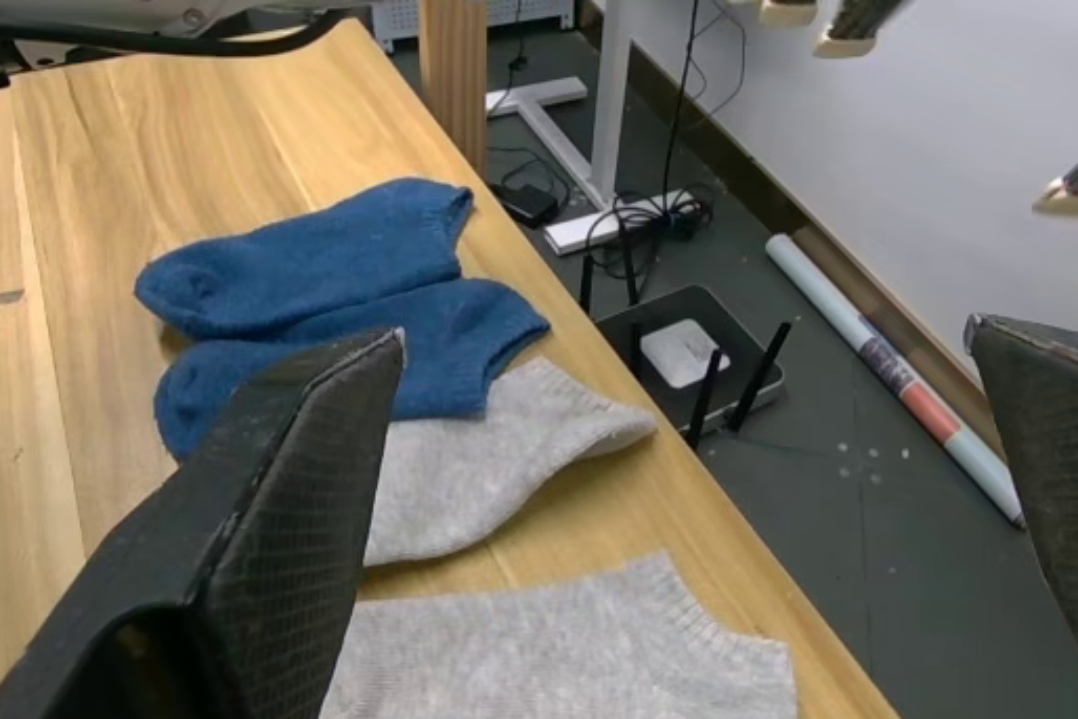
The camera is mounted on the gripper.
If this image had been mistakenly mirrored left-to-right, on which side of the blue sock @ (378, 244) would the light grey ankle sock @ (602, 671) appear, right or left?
left

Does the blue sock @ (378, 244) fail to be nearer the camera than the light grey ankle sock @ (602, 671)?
yes

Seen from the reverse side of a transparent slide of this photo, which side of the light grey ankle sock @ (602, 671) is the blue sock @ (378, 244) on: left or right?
right

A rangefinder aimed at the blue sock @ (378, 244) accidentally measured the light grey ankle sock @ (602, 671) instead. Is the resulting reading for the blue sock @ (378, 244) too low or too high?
too low

